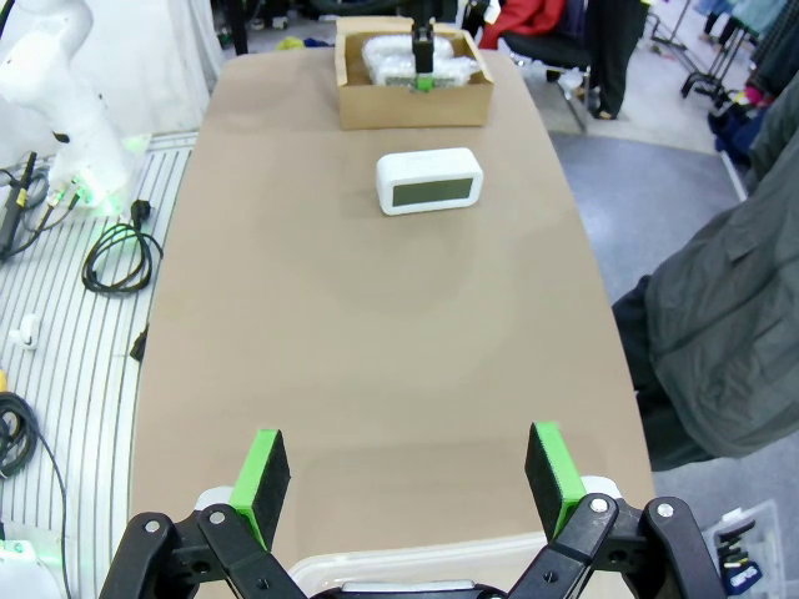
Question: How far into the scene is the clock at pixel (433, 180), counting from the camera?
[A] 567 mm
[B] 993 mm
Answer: A

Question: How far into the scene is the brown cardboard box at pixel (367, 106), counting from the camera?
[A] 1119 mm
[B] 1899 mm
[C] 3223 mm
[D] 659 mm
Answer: D

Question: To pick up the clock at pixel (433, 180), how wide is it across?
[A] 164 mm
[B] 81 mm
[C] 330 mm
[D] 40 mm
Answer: B

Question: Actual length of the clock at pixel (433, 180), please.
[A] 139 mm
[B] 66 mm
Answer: A

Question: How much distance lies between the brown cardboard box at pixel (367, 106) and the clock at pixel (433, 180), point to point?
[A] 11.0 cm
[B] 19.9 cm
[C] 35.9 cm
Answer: B

